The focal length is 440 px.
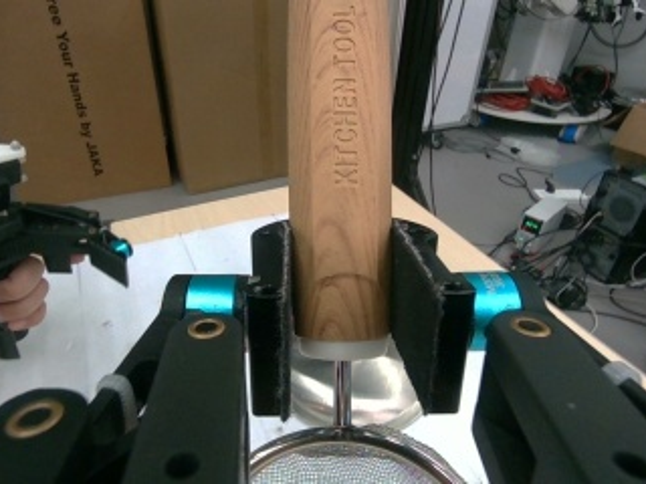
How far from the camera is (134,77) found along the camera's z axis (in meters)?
1.64

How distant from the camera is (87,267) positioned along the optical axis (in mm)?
495

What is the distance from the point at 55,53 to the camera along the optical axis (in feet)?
4.83

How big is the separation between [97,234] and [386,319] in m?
0.28

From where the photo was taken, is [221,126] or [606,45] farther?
[606,45]

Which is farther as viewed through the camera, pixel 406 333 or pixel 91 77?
pixel 91 77

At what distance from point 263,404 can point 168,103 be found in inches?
74.44

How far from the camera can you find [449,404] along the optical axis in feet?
0.26

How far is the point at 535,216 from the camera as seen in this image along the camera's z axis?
1.62m

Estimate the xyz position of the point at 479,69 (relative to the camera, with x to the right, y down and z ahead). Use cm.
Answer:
(90.4, -100.3, 260.1)

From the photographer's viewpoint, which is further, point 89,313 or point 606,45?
point 606,45

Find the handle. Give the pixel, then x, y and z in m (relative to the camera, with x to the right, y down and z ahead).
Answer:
(342, 152), at (0.004, -0.018, 0.086)

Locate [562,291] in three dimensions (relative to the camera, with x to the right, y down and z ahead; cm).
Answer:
(76.7, 15.9, 145.9)

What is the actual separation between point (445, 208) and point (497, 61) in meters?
1.46

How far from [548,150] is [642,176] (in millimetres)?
1165

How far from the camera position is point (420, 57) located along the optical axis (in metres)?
1.19

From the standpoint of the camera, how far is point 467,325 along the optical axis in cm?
7.5

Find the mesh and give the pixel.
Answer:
(342,470)

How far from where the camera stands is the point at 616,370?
64mm
